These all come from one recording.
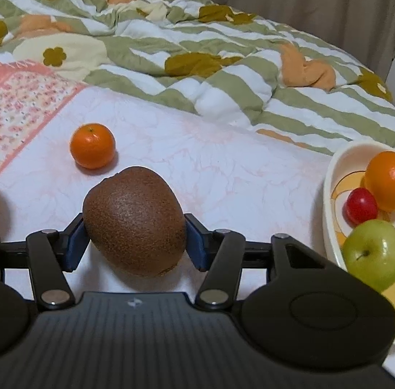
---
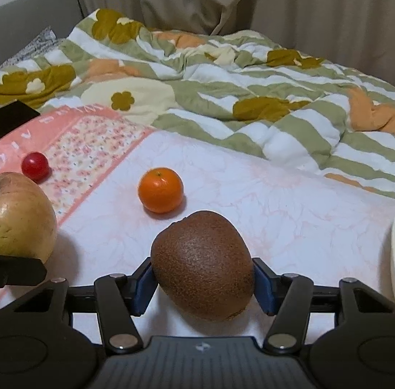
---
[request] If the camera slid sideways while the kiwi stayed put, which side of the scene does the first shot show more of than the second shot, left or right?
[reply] Right.
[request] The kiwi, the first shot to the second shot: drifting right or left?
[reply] Right.
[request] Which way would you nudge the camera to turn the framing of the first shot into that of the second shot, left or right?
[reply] Left.
